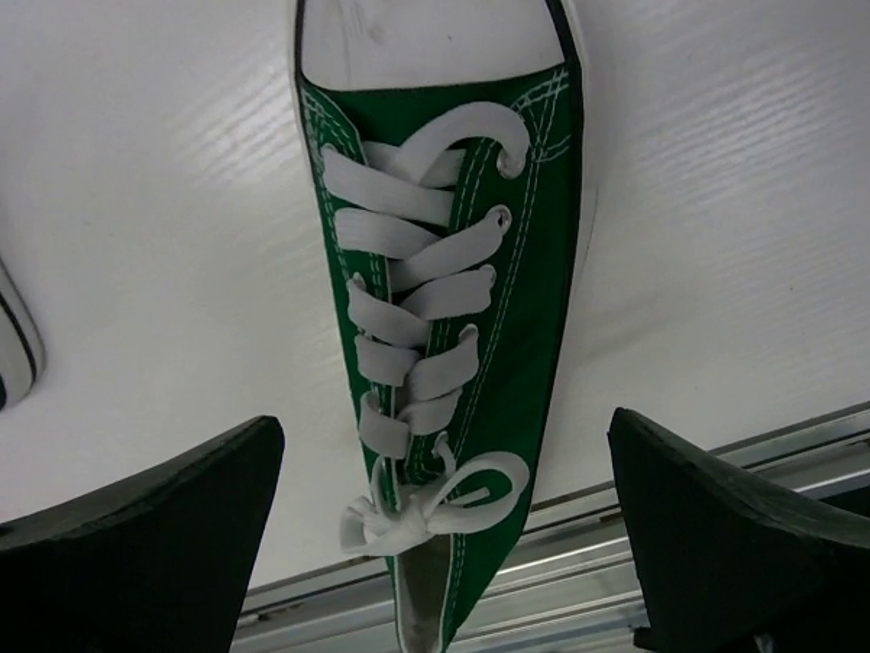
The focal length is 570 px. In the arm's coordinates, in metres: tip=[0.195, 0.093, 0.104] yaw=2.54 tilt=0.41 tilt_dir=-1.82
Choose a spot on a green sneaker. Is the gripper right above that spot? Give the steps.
Green sneaker: at (472, 343)
Going straight down, the gripper lands at: (454, 392)
Gap right in the image ~ 0.004 m
Gap up in the image ~ 0.011 m
Image right, in the arm's axes = (cos(yaw), sin(yaw)) = (cos(2.54), sin(2.54)) = (-0.824, 0.566)
Image up, in the arm's axes = (-sin(yaw), cos(yaw)) = (-0.566, -0.824)
Move = gap right * image right + gap up * image up = 0.004 * (-0.824, 0.566) + 0.011 * (-0.566, -0.824) = (-0.010, -0.007) m
Target = tip + move = (0.195, 0.093) + (-0.010, -0.007) = (0.185, 0.086) m
Length of the move = sqrt((-0.010)**2 + (-0.007)**2) = 0.012 m
Lined up (within 0.02 m)? 0.012 < 0.02, so yes
